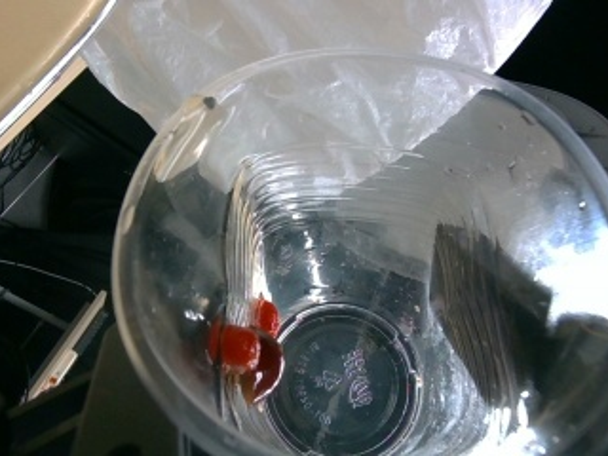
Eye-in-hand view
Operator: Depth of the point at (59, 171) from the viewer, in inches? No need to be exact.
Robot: 82 inches
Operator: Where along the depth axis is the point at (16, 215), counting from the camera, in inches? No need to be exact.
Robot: 76 inches
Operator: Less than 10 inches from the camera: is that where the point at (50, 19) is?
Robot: yes
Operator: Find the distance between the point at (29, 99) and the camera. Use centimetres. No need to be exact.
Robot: 11 centimetres
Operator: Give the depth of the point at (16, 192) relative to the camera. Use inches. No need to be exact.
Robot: 72 inches
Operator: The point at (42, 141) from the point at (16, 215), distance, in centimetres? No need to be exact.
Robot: 40 centimetres
